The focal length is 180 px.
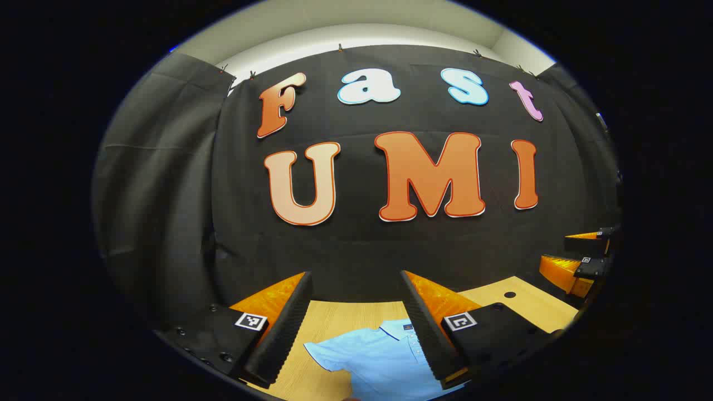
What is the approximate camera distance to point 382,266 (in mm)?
591

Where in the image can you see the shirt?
[379,362]

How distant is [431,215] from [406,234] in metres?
0.110

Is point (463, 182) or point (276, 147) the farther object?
point (276, 147)

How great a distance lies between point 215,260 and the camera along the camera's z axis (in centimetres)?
55.3

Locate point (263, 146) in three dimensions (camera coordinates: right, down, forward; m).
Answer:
(-0.398, -0.269, 0.658)

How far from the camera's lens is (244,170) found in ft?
2.137

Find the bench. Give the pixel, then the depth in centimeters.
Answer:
[328,317], 51.6 centimeters

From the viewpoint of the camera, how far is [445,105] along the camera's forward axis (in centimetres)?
52.2

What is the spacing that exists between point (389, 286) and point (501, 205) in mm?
526

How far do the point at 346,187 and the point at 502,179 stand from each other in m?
0.546

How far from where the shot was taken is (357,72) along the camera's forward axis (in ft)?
1.952

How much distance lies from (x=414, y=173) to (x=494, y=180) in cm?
29.4

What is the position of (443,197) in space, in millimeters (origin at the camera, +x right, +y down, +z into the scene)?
(284, -15, 527)

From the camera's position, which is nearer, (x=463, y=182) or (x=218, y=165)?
(x=463, y=182)

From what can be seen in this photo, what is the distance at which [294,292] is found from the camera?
0.351 ft

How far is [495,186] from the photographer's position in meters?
0.465

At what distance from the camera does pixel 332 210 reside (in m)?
0.596
